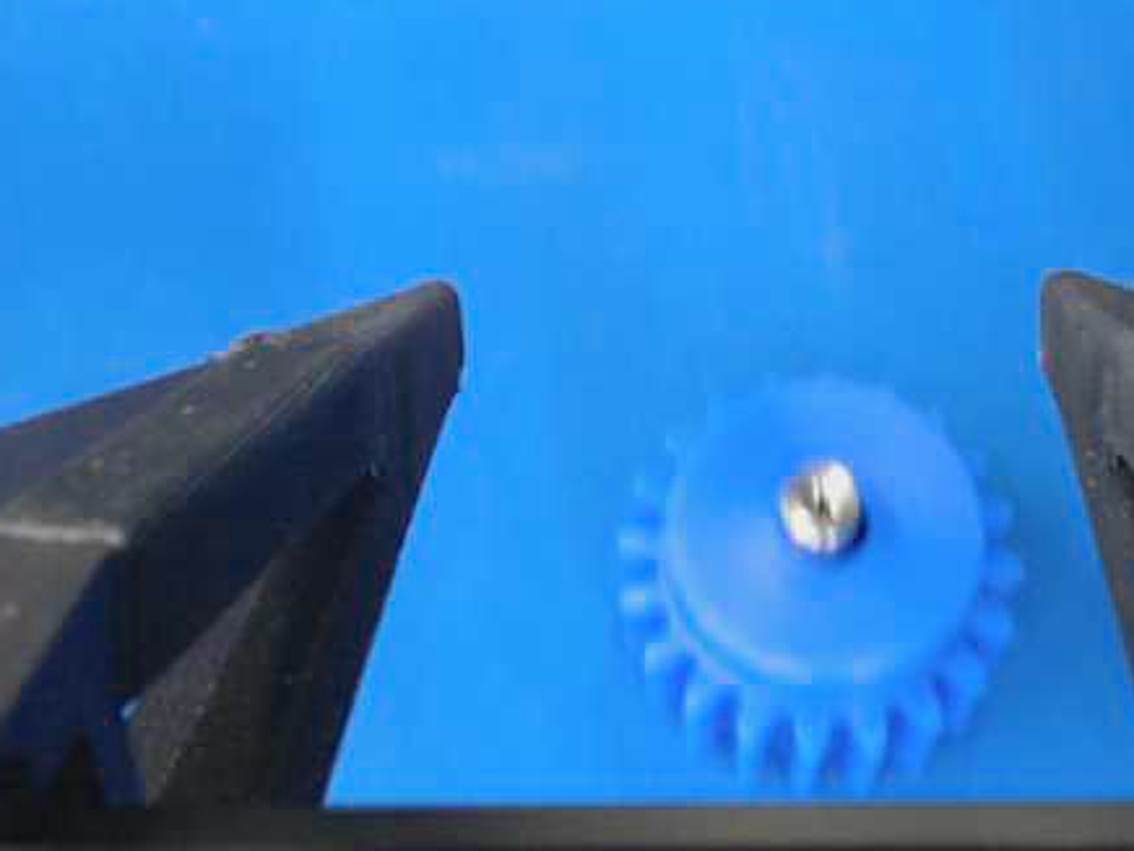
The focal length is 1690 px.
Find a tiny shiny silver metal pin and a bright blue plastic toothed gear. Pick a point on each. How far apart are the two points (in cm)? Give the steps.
Tiny shiny silver metal pin: pixel (823, 503), depth ≈ 24.9 cm
Bright blue plastic toothed gear: pixel (820, 581), depth ≈ 24.8 cm
Gap across the image ≈ 1.1 cm
Depth gap = 24.9 - 24.8 = 0.1 cm
Distance = sqrt(gap across the image^2 + depth gap^2) = sqrt(1.1^2 + 0.1^2) = 1.1 cm
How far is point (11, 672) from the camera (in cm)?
8.1
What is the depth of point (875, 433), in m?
0.261
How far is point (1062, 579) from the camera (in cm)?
29.5
